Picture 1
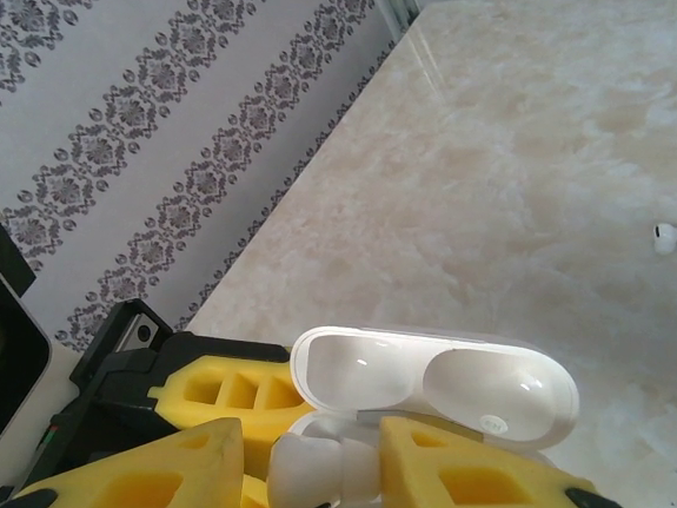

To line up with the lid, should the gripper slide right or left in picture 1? right
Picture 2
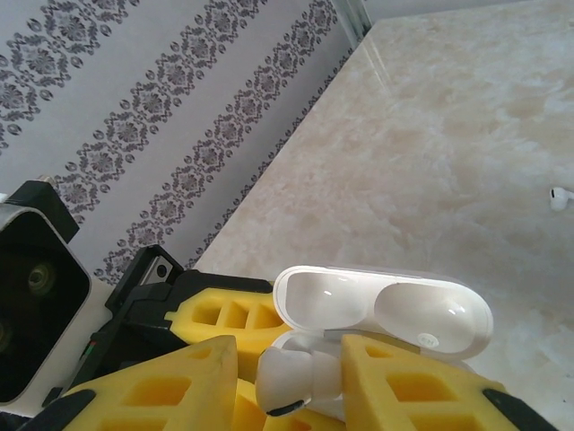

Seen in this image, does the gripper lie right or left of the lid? left
